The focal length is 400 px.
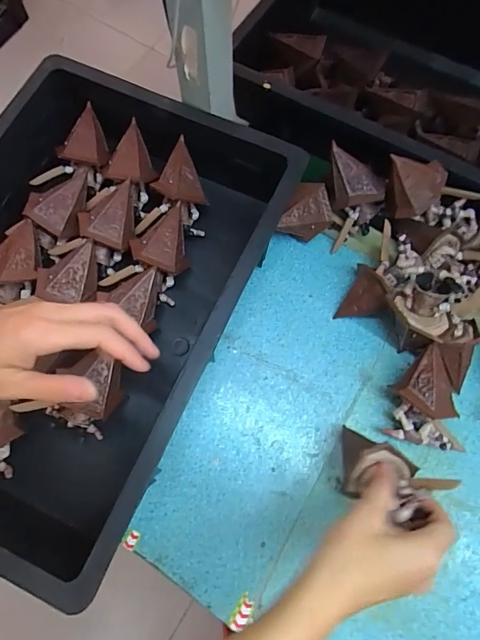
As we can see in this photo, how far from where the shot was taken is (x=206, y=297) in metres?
0.445

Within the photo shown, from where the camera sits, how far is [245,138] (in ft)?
1.328

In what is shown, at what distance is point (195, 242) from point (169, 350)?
13.6cm

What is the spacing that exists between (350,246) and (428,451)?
0.798 feet

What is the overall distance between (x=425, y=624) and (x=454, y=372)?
23.7cm

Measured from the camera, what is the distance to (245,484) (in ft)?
1.323

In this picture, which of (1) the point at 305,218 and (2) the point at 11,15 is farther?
(2) the point at 11,15

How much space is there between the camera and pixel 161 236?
16.24 inches

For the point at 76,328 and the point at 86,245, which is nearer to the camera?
the point at 76,328

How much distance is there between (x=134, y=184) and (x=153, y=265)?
114mm

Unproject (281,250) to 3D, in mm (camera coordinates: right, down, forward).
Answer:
(49, -82, 472)

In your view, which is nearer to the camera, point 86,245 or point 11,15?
point 86,245

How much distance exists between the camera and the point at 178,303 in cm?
44.4

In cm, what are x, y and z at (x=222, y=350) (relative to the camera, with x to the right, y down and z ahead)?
(-1.9, 3.4, 44.0)

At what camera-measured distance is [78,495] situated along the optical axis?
15.57 inches

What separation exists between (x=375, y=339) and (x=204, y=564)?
11.43 inches

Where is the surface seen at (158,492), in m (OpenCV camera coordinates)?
(-0.082, 0.174, 0.400)

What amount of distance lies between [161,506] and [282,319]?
233 millimetres

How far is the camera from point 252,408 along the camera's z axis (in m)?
0.425

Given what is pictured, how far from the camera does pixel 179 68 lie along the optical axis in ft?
1.261

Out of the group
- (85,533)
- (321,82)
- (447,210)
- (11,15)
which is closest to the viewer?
(85,533)

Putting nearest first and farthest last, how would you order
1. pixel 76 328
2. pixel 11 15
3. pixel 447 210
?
pixel 76 328 → pixel 447 210 → pixel 11 15

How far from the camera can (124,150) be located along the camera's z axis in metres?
0.458
